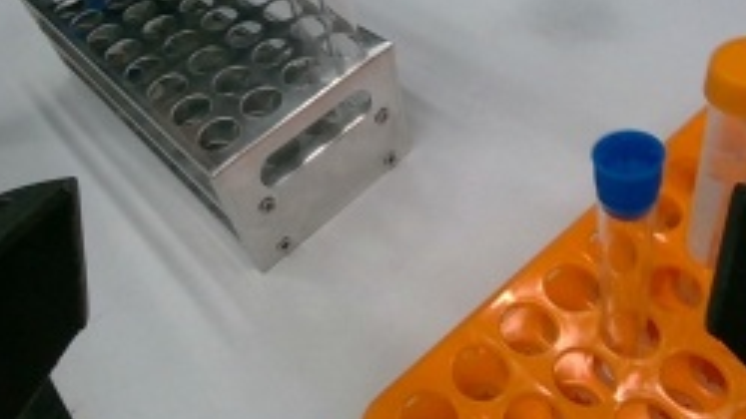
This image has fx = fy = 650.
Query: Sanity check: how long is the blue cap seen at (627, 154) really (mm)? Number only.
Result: 21
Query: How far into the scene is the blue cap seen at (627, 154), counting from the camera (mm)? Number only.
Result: 159
